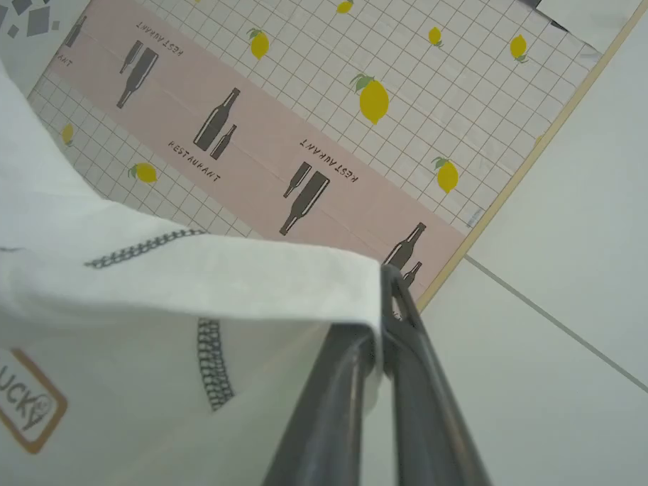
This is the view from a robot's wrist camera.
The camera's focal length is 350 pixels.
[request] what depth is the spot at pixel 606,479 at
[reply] The spot at pixel 606,479 sits about 33.9 in away.
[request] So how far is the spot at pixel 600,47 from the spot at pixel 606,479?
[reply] 44.8 in
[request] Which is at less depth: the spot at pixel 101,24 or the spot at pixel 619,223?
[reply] The spot at pixel 619,223 is nearer the lens.
